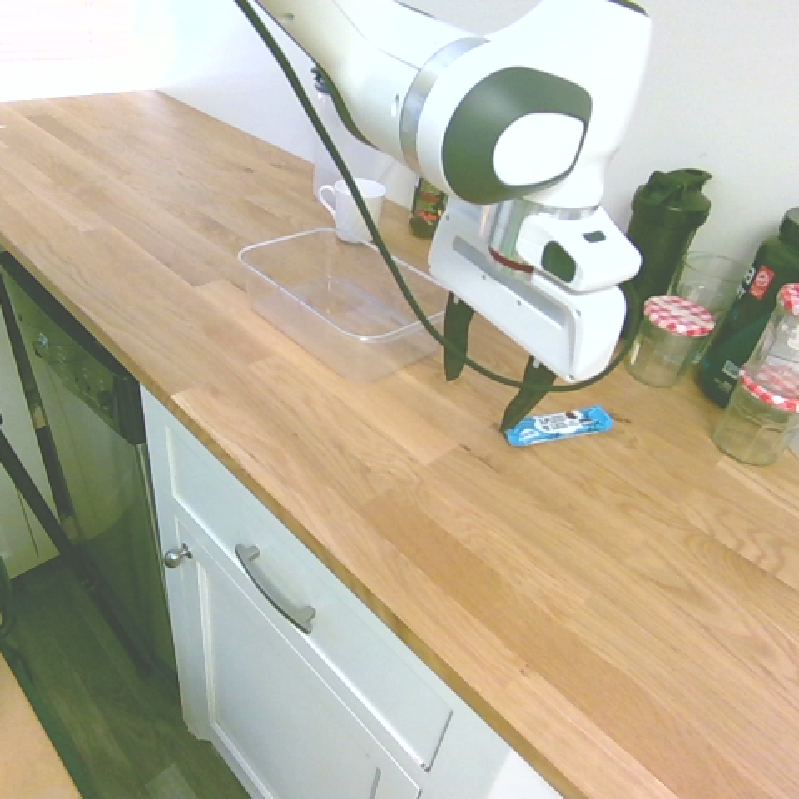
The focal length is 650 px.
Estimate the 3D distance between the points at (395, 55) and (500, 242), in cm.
15.5
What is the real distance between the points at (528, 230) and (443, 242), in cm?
12.8
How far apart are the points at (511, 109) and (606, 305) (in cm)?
17.2
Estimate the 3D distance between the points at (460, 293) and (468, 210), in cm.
7.4
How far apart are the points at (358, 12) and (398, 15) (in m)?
0.033
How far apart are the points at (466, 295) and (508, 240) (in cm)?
9.8
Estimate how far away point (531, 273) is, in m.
0.515
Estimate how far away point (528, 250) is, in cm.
48.6
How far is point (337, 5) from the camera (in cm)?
40.7
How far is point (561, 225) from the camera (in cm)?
47.5
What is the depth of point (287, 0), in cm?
38.7
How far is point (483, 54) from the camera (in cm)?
38.4
